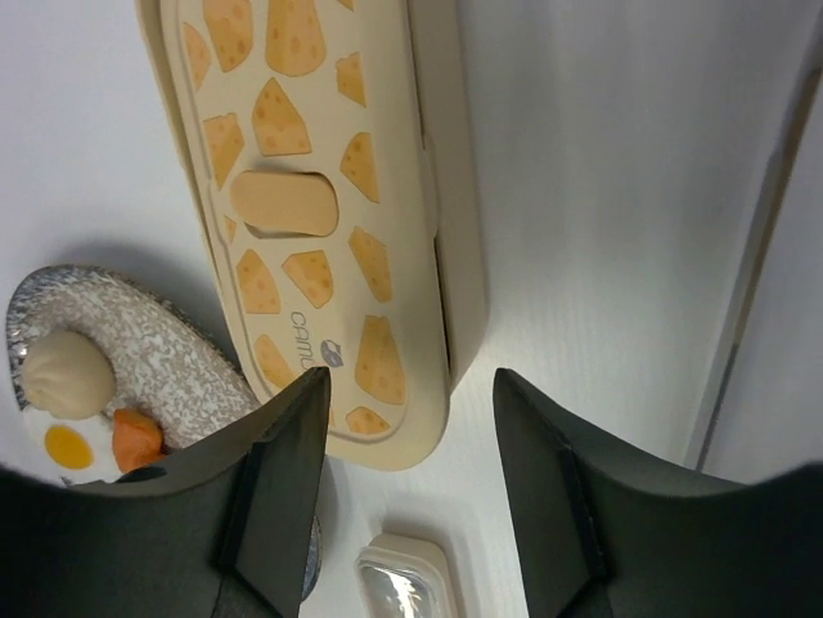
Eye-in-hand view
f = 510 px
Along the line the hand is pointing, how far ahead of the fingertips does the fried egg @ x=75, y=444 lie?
Roughly 0.085 meters
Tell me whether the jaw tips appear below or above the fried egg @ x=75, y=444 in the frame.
Above
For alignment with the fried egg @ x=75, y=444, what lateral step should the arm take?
0.252 meters left
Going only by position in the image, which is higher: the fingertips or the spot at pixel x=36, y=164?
The spot at pixel x=36, y=164
